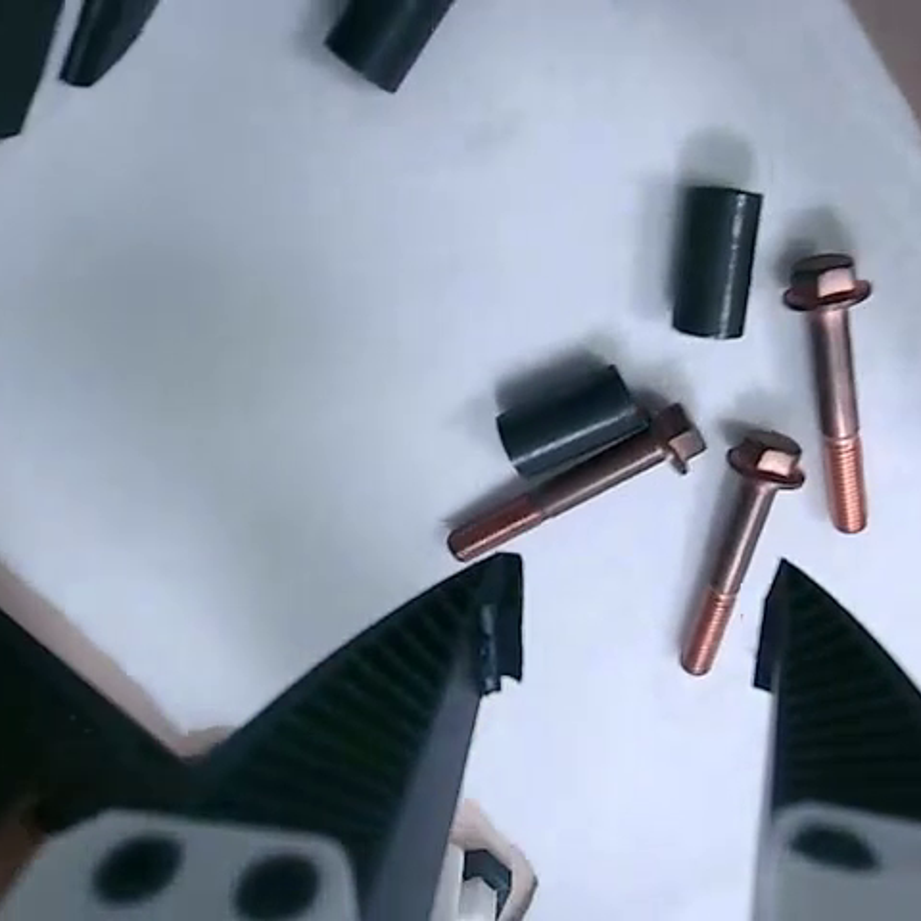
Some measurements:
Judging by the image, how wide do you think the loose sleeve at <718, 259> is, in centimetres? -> The estimated width of the loose sleeve at <718, 259> is 1.8 centimetres.
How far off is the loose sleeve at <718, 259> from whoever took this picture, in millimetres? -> The distance from the camera to the loose sleeve at <718, 259> is 192 millimetres.
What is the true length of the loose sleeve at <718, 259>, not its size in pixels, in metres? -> The overall length of the loose sleeve at <718, 259> works out to 0.033 metres.
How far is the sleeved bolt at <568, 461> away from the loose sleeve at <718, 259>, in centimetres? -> Between the sleeved bolt at <568, 461> and the loose sleeve at <718, 259>, the distance is 6.2 centimetres.
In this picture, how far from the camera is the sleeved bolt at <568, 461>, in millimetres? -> The z-distance from the camera to the sleeved bolt at <568, 461> is 218 millimetres.
